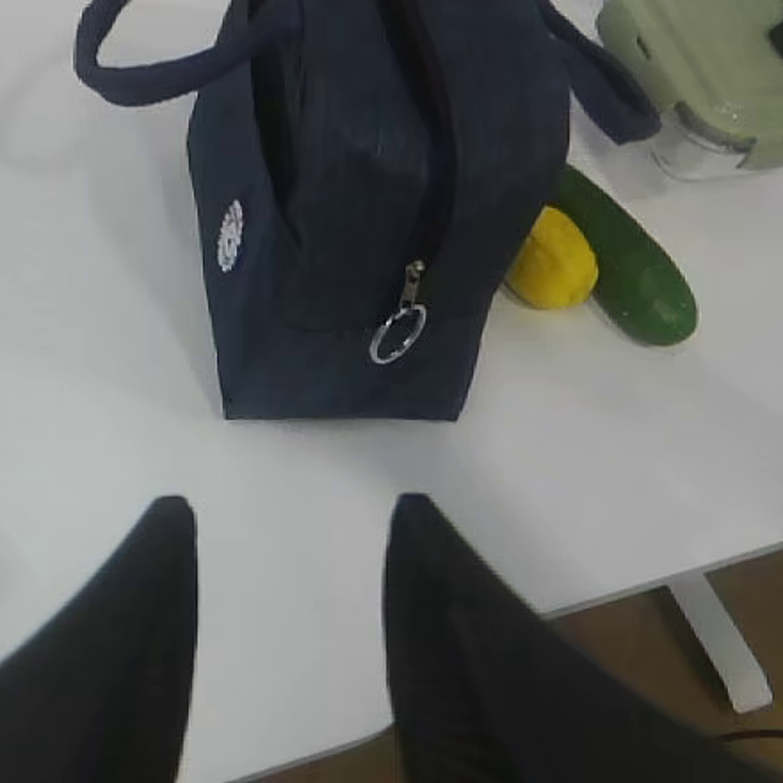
Sharing only one half of the picture, left or right, which half would mostly show the round white logo?
Left.
If you cut the picture in two and binned the half without the round white logo, which half, right or left, did you bin?
Right.
